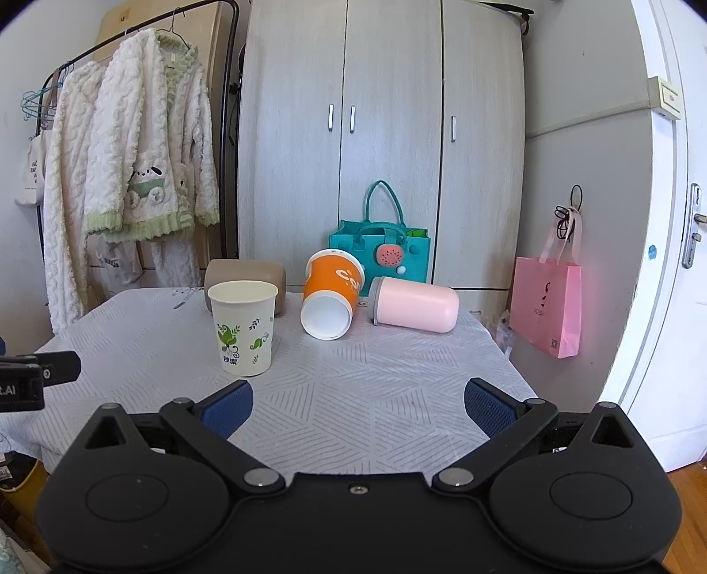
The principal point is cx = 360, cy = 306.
- Using the camera axes x right, y up, z forward, what are the x, y, z coordinates of the orange paper cup in centimeters?
= (-2.9, 4.3, 41.8)
- With the camera at the origin and axes x right, y up, z forward, what are the coordinates of the pink tumbler in centimeters?
= (4.9, 0.8, 41.5)
